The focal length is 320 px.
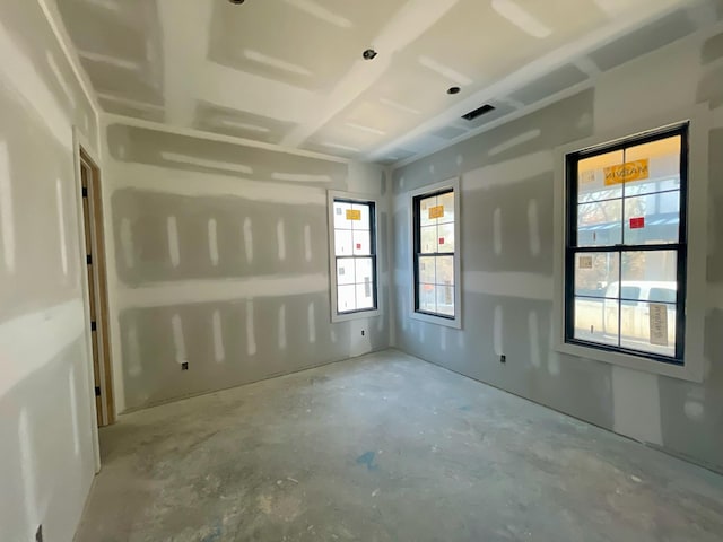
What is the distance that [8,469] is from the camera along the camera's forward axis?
1160 mm

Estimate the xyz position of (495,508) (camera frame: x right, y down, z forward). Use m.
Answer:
(0.79, 1.40, 1.85)

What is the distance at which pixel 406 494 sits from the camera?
1981 mm

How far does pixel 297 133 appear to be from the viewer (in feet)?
11.8

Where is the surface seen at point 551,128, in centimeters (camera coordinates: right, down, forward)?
(177, -133, 294)

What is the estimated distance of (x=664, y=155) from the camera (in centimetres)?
237

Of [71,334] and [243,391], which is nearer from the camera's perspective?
[71,334]

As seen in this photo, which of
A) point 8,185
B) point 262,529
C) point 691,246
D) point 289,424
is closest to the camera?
point 8,185

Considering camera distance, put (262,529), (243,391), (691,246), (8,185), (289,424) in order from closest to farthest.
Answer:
(8,185) < (262,529) < (691,246) < (289,424) < (243,391)

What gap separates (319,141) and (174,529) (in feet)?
12.2

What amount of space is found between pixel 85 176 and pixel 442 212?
151 inches

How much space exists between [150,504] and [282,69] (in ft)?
10.1

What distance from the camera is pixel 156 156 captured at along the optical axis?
129 inches

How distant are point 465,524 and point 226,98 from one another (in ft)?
11.7

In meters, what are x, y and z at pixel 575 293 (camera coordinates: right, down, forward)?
(1.97, 0.20, 2.91)

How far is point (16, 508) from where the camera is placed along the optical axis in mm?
1193

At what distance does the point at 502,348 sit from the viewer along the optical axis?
137 inches

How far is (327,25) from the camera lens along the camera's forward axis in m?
1.95

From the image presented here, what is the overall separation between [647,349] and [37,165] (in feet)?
13.5

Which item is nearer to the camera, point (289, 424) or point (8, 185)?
point (8, 185)

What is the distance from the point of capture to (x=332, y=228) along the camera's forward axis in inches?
173

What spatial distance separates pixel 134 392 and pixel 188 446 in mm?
1144

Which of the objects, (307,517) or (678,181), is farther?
(678,181)
